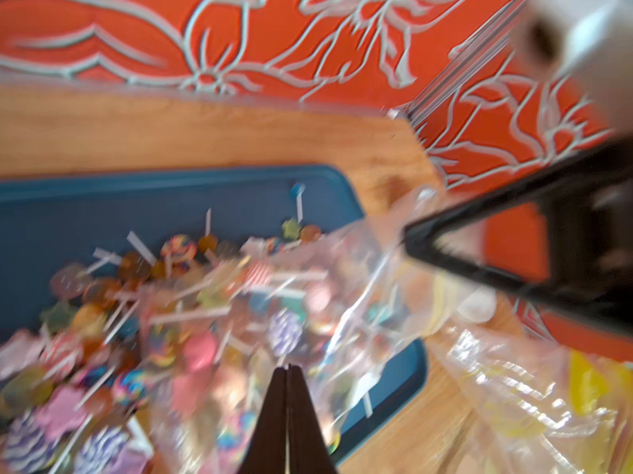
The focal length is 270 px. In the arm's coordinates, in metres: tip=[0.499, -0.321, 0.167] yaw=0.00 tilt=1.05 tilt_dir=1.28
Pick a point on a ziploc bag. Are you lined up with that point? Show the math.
Ziploc bag: pixel (222, 308)
Spot straight below the gripper: (225, 383)
Offset right in the image ~ -0.005 m
Offset up in the image ~ 0.042 m
Image right, in the arm's axes = (cos(yaw), sin(yaw)) = (cos(0.00), sin(0.00)) = (1.000, 0.000)
Image up, in the arm's axes = (-sin(yaw), cos(yaw)) = (0.000, 1.000)
Move = offset right * image right + offset up * image up = -0.005 * (1.000, 0.000) + 0.042 * (0.000, 1.000) = (-0.005, 0.042) m
New position = tip + move = (0.499, -0.321) + (-0.005, 0.042) = (0.494, -0.279) m
Distance to move = sqrt((-0.005)**2 + 0.042**2) = 0.042 m
Lined up (within 0.02 m)? 0.042 >= 0.02, so no
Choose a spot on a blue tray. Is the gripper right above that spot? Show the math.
Blue tray: pixel (27, 226)
Spot straight below the gripper: (225, 383)
Offset right in the image ~ -0.142 m
Offset up in the image ~ 0.097 m
Image right, in the arm's axes = (cos(yaw), sin(yaw)) = (cos(0.00), sin(0.00)) = (1.000, 0.000)
Image up, in the arm's axes = (-sin(yaw), cos(yaw)) = (0.000, 1.000)
Move = offset right * image right + offset up * image up = -0.142 * (1.000, 0.000) + 0.097 * (0.000, 1.000) = (-0.142, 0.097) m
New position = tip + move = (0.499, -0.321) + (-0.142, 0.097) = (0.357, -0.224) m
Distance to move = sqrt((-0.142)**2 + 0.097**2) = 0.172 m
Lined up (within 0.02 m)? 0.172 >= 0.02, so no
